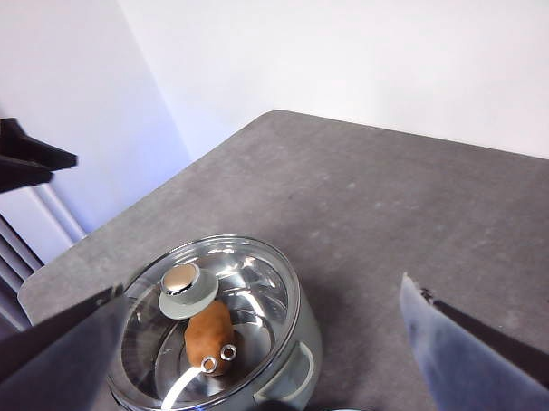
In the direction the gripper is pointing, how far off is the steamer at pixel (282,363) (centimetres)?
21 centimetres
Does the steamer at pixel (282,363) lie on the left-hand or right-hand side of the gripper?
right
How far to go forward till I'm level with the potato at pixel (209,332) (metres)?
0.29 metres
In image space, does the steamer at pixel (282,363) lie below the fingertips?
yes
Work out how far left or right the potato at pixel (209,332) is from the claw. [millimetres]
66 millimetres left
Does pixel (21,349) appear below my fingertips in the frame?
yes
